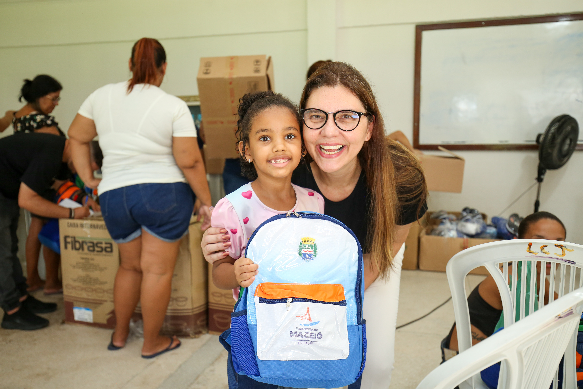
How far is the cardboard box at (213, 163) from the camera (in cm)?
356.8
